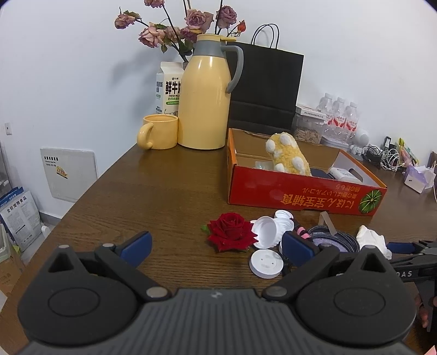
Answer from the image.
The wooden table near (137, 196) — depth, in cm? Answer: Looks like 32.6 cm.
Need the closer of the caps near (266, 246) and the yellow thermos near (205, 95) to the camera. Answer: The caps is in front.
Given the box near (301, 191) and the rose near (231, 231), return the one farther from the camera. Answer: The box is the farther one.
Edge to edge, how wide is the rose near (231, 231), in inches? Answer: Approximately 2.0 in.
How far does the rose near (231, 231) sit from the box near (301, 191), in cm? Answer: 15.0 cm or so.
